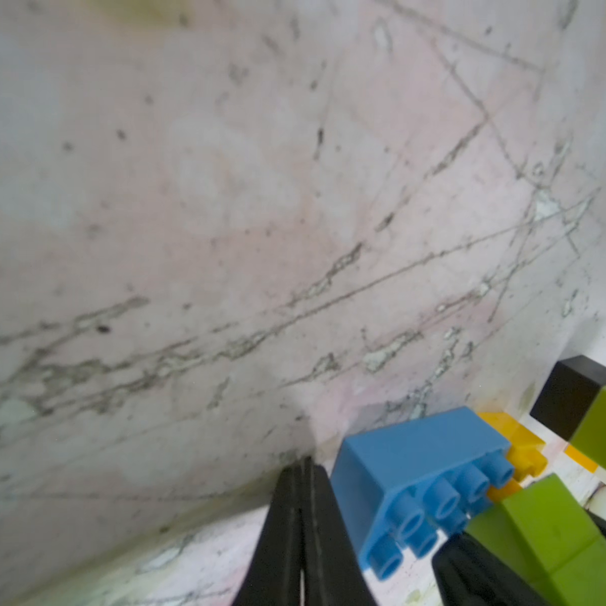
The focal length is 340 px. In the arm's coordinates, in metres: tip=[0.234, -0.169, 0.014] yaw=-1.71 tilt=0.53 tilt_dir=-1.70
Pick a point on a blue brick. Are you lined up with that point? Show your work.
Blue brick: pixel (412, 476)
Spot straight below the gripper: (298, 479)
Offset right in the image ≈ 0.024 m
Offset up in the image ≈ 0.005 m
Image right, in the arm's axes = (cos(yaw), sin(yaw)) = (cos(-1.71), sin(-1.71)) = (-0.139, -0.990)
Image up, in the arm's axes = (-sin(yaw), cos(yaw)) = (0.990, -0.139)
Move = offset right × image right + offset up × image up = 0.024 × (-0.139, -0.990) + 0.005 × (0.990, -0.139) = (0.002, -0.024) m
New position = tip + move = (0.234, -0.169) + (0.002, -0.024) = (0.236, -0.193) m
Distance to move = √(0.002² + (-0.024)²) = 0.024 m
Lined up (within 0.02 m)? 0.024 ≥ 0.02, so no
